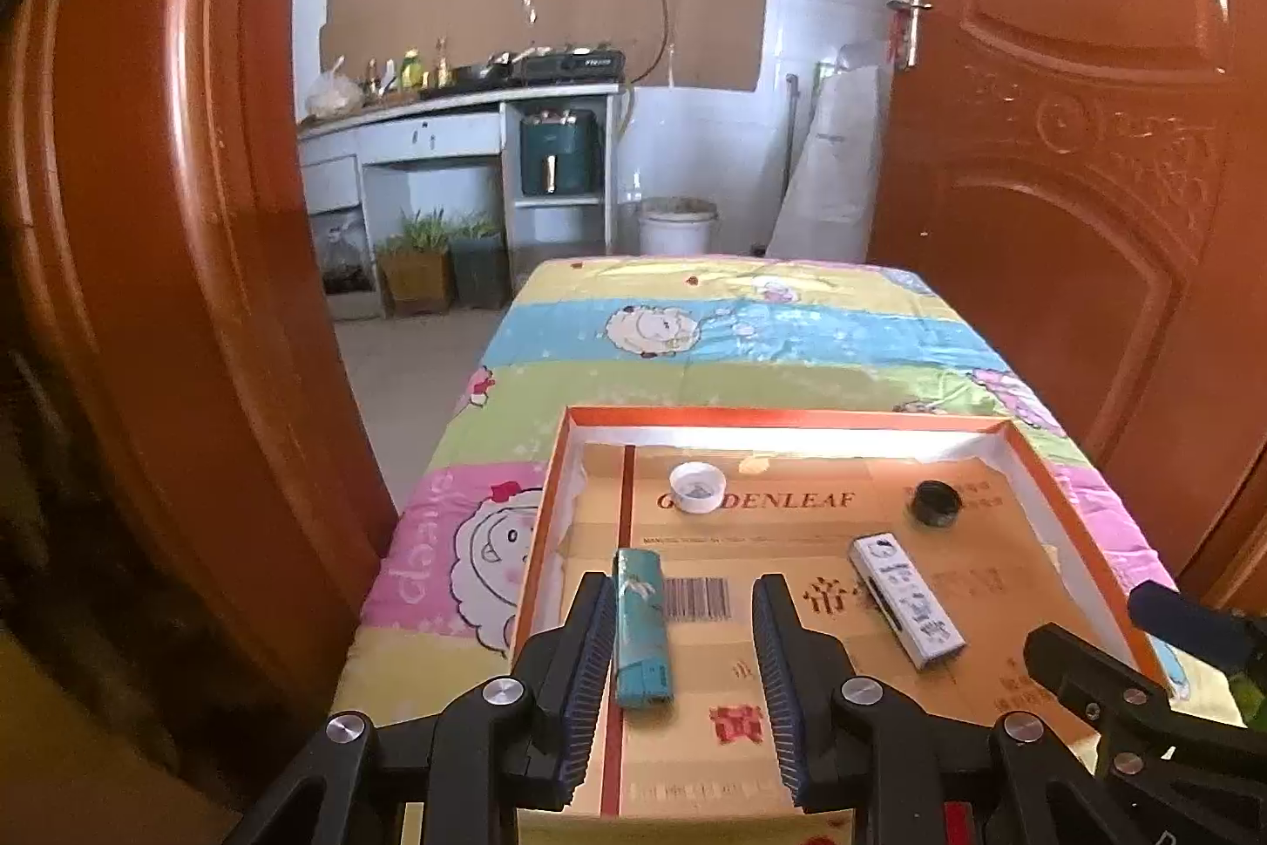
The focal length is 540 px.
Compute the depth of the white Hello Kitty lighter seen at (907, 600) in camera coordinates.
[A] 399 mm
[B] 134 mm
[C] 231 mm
C
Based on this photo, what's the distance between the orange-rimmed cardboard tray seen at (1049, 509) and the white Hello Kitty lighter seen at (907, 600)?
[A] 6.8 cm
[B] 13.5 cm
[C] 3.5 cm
B
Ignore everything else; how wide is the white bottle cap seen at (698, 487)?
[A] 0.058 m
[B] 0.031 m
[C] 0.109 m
B
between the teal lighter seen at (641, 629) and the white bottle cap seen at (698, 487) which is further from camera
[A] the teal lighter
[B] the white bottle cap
B
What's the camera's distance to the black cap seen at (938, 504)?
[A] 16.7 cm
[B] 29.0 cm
B
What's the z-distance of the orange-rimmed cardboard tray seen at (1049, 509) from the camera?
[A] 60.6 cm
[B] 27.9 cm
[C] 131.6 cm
B
